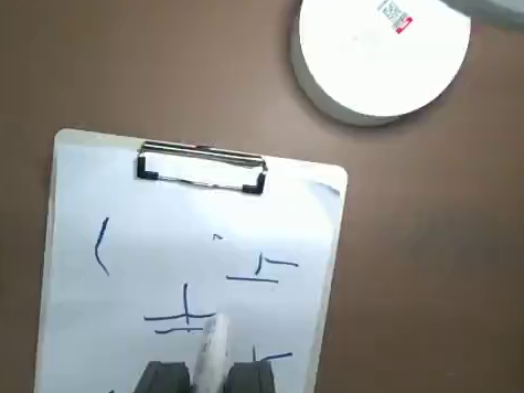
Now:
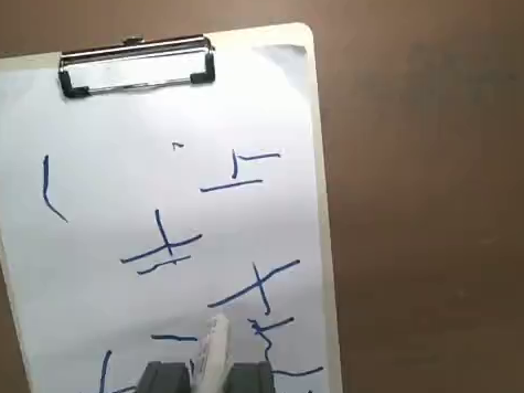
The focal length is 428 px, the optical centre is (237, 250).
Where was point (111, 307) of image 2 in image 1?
[125, 354]
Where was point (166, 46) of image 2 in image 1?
[229, 159]
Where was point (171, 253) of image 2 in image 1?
[188, 322]
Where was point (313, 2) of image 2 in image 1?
[354, 154]
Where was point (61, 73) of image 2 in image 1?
[139, 157]
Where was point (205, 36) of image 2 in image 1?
[263, 159]
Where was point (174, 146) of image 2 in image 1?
[214, 237]
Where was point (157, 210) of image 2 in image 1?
[186, 284]
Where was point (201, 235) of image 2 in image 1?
[216, 313]
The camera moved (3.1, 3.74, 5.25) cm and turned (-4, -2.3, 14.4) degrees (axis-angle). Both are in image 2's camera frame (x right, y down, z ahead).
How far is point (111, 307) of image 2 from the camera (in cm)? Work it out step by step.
Match in image 1: (125, 354)
Lens distortion: small
Without the rotation = (125, 354) rotated by (4, 2.3, -14.4) degrees = (170, 344)
Parallax in x = 170 - 111 = 59 px
Pixels from centre = 170 - 237 = -67 px
Depth = (focal length * move right - pixels from centre * move ahead) / parallax = (428 * 3.1 - (-67) * 5.25) / 59 = (1326.8 - (-351.75)) / 59 = 1678.55 / 59 = 28.4 cm
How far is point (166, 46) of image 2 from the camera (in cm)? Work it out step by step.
Match in image 1: (229, 159)
Lens distortion: small
Without the rotation = (229, 159) rotated by (4, 2.3, -14.4) degrees = (219, 130)
Parallax in y = 130 - 46 = 84 px
Pixels from centre = 130 - 250 = -120 px
Depth = (focal length * move down - pixels from centre * move ahead) / parallax = (428 * 3.74 - (-120) * 5.25) / 84 = (1600.72 - (-630)) / 84 = 2230.72 / 84 = 26.6 cm
